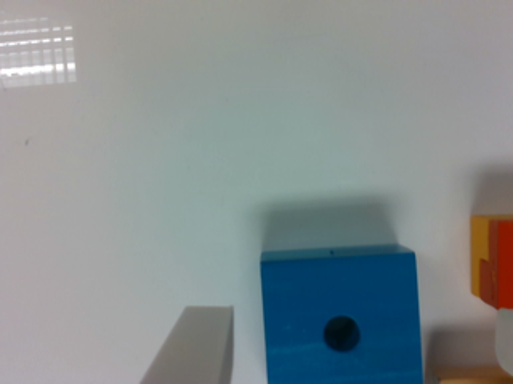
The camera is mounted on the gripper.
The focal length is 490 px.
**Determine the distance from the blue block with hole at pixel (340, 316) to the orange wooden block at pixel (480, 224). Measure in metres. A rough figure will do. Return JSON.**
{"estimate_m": 0.08}

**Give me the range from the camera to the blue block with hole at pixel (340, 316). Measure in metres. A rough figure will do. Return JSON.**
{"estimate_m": 0.22}

